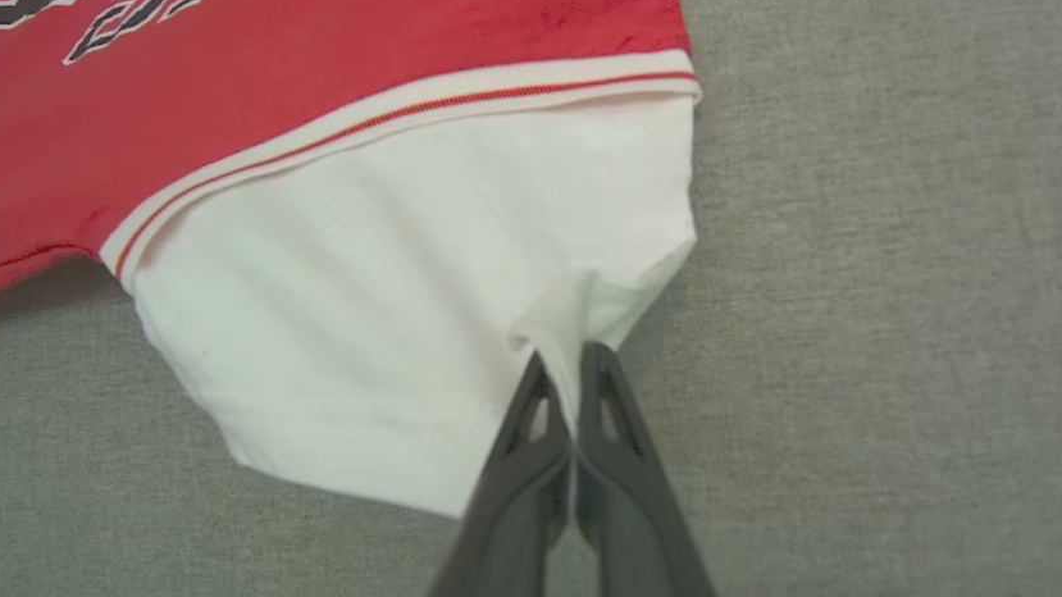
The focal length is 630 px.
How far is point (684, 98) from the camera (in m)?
0.170
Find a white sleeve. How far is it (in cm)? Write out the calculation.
Location: (378, 304)
Endpoints: (195, 401), (694, 235)
Apparent size = sqrt((694 - 195)**2 + (401 - 235)**2) = 526 px
Real size ~ 14.7 cm
Depth = focal length * real size / apparent size = 630 * 14.7 / 526 = 17.6 cm
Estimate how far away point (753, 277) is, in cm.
16.5
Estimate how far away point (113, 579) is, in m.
0.187
